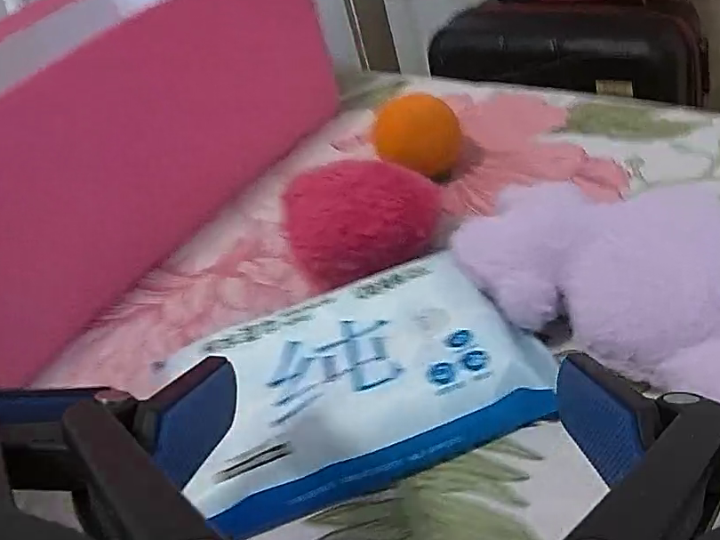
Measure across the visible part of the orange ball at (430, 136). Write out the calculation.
Real size ≈ 4.3 cm
Endpoints: (375, 115), (461, 148)
Size in the image = √((461 − 375)² + (148 − 115)²) = 92 px
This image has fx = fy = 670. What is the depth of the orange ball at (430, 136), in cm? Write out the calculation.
Distance from the camera = focal length × real size / size in the image = 670 × 4.3 / 92 = 31.3 cm
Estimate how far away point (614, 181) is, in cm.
27.8
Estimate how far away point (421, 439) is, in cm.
17.5
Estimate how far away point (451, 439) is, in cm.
17.7
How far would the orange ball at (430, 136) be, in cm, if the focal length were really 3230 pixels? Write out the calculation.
Distance from the camera = focal length × real size / size in the image = 3230 × 4.3 / 92 = 151.0 cm
